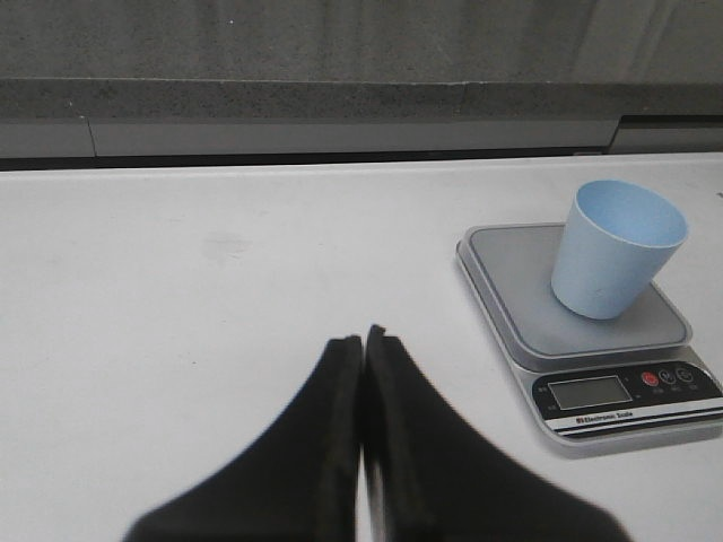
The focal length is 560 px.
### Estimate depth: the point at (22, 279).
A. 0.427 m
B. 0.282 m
A

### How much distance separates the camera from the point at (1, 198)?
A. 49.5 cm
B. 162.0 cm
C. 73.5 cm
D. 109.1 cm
A

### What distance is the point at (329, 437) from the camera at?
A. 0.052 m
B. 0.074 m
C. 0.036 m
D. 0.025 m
B

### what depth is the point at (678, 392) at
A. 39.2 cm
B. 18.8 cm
A

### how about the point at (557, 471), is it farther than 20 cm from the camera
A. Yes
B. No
A

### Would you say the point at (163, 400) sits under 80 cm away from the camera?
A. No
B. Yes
B

